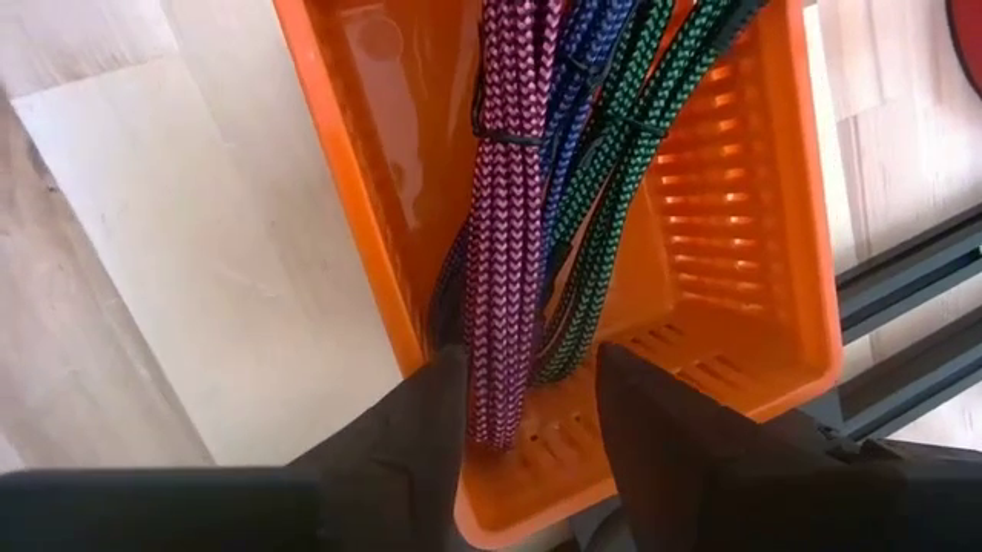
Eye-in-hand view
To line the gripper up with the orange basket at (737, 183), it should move 6.5 cm right and 3.1 cm up.
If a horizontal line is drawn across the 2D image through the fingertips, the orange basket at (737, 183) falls above it.
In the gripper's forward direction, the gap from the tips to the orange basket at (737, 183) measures 5.4 cm.
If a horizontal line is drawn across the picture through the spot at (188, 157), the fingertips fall below it.
